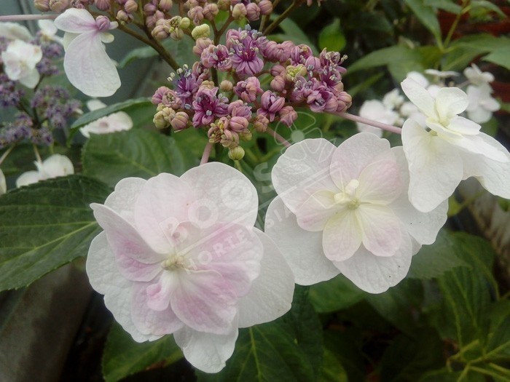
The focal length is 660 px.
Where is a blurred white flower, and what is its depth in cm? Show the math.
Pixel: (449, 149)
Edge pixels: (408, 78), (504, 197)
Size in the image = √((504 - 408)² + (197 - 78)²) = 153 px
Actual size ≈ 3.8 cm
Distance = focal length × actual size / size in the image = 660 × 3.8 / 153 = 16.4 cm
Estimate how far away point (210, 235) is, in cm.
14.9
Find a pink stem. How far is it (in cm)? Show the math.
Pixel: (370, 122)
Edge pixels: (331, 113), (401, 131)
Size in the image = √((401 - 331)² + (131 - 113)²) = 72 px
Actual size ≈ 1.9 cm
Distance = focal length × actual size / size in the image = 660 × 1.9 / 72 = 17.4 cm
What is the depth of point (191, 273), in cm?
15.0
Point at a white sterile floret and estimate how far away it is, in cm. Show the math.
Pixel: (189, 261)
Edge pixels: (108, 197), (269, 321)
Size in the image = √((269 - 108)² + (321 - 197)²) = 203 px
Actual size ≈ 4.6 cm
Distance = focal length × actual size / size in the image = 660 × 4.6 / 203 = 15.0 cm
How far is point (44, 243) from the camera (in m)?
0.199
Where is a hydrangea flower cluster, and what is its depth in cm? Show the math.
Pixel: (247, 88)
Edge pixels: (154, 102), (344, 70)
Size in the image = √((344 - 154)² + (102 - 70)²) = 193 px
Actual size ≈ 5.0 cm
Distance = focal length × actual size / size in the image = 660 × 5.0 / 193 = 17.1 cm
